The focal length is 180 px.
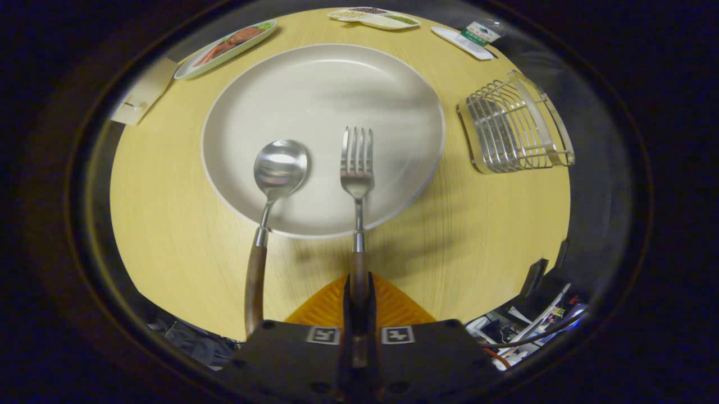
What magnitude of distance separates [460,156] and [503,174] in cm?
7.2

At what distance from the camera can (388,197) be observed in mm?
139

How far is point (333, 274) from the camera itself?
0.508 ft

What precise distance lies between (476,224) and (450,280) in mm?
75

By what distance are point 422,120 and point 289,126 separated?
0.117 m

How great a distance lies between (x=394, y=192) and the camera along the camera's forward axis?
139 millimetres

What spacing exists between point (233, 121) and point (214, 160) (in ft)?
0.159

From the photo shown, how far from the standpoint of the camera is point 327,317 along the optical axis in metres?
0.081

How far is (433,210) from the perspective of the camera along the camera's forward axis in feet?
0.535

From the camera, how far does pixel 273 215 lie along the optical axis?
0.431ft

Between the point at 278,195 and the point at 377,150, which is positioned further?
the point at 377,150

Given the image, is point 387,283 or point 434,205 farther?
point 434,205

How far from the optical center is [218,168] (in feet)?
0.377

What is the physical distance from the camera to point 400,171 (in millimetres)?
144

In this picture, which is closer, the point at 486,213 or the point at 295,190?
the point at 295,190

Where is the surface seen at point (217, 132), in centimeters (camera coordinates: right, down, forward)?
(-13.2, -8.0, 11.1)

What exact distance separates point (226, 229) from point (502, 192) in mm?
304

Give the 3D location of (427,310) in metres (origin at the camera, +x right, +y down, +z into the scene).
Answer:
(0.072, 0.132, 0.171)

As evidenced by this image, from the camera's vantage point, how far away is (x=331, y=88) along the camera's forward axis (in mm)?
136

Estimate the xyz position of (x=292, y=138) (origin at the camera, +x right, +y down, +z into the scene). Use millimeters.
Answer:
(-60, -69, 138)

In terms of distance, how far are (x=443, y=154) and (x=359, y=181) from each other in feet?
0.306
